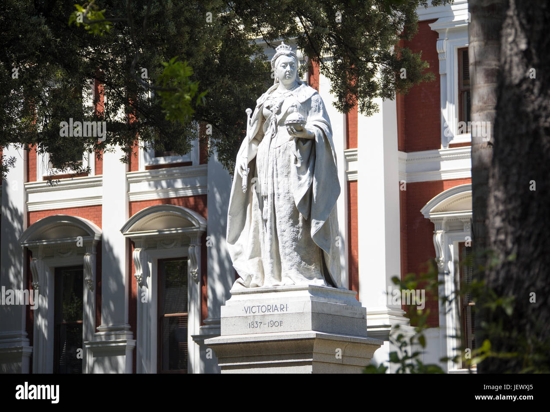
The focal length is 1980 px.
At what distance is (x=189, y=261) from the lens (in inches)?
1681

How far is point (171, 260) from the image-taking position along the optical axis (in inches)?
1735

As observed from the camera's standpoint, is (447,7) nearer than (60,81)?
No

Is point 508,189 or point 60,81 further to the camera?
point 60,81

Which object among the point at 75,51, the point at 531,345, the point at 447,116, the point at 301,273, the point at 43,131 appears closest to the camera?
the point at 531,345

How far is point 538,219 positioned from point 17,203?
132ft

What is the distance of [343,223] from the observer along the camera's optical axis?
39.5m

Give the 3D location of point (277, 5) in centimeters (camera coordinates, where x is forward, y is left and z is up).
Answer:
(2958, -3, 300)

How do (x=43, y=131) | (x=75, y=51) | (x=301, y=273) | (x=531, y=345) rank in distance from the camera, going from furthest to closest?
(x=43, y=131) > (x=75, y=51) > (x=301, y=273) > (x=531, y=345)

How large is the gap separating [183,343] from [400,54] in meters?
11.6

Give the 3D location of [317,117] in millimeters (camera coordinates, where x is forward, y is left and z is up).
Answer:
(18031, -386, 805)

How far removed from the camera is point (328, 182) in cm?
1752

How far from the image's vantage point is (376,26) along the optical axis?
31079 millimetres

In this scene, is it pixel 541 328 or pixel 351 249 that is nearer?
pixel 541 328

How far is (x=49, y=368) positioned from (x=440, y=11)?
41.2 ft

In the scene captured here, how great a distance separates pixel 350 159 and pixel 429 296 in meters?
3.74

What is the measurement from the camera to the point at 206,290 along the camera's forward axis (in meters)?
42.2

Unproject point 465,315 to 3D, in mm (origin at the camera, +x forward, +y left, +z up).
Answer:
(37501, -3618, -2075)

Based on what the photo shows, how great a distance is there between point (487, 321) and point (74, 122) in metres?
25.5

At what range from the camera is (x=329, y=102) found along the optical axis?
129 ft

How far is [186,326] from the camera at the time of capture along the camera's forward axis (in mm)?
43218

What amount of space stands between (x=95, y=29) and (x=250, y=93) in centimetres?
1932

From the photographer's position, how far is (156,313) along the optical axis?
4356cm
